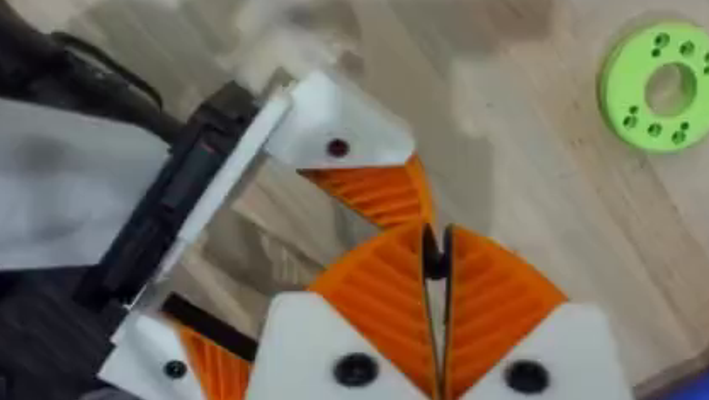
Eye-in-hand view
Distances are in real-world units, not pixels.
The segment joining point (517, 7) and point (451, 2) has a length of 4.5 cm.
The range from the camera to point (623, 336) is 47.8 cm.
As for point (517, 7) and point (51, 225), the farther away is point (517, 7).
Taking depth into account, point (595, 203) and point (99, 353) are 128.0 cm apart.
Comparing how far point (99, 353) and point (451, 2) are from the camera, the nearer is point (451, 2).
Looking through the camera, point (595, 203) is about 44.8 cm away.
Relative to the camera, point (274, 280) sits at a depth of 47.1 cm.
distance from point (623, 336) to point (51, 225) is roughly 41.9 cm
